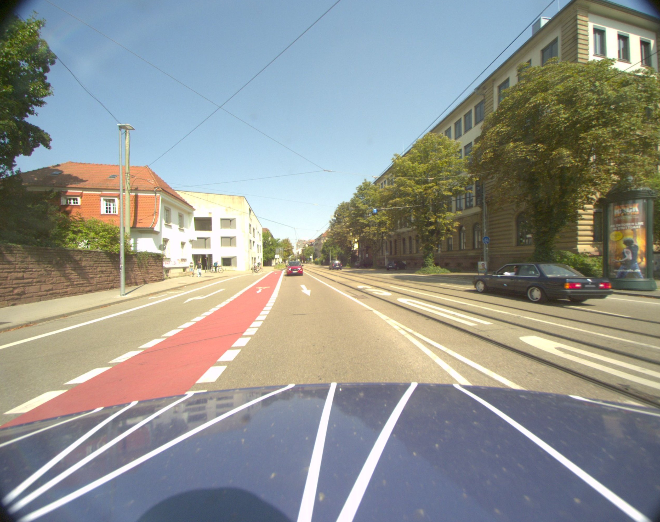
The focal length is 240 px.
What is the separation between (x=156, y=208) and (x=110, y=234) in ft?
24.5

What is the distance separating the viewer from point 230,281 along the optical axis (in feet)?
69.8

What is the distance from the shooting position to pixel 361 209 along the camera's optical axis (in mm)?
39108

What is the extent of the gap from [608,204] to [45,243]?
26.4 m

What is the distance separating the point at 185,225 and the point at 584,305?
105ft

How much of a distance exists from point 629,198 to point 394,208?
1485 cm

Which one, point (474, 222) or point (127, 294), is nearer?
point (127, 294)

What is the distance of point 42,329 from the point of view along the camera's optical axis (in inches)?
284

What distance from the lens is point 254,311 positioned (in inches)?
331

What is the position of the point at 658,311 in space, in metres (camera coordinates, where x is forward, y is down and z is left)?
(6.94, 1.52, -9.87)

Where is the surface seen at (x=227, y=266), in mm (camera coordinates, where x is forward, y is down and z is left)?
(43348, 1031, 18448)

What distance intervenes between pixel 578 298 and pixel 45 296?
19.8 m

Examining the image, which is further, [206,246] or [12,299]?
[206,246]

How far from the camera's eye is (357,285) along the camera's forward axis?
15255 millimetres

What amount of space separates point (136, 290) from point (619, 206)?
26057 mm

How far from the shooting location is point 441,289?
12.5 meters

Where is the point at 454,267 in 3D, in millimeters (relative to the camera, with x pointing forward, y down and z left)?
(29221, 854, -15500)

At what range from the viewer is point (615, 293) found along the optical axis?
641 cm

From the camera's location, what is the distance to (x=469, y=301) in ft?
29.4

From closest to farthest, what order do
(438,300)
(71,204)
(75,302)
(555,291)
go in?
(555,291), (438,300), (75,302), (71,204)

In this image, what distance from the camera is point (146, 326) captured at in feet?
22.8

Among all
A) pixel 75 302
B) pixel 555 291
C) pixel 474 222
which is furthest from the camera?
pixel 474 222

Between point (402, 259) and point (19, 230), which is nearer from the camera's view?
point (19, 230)
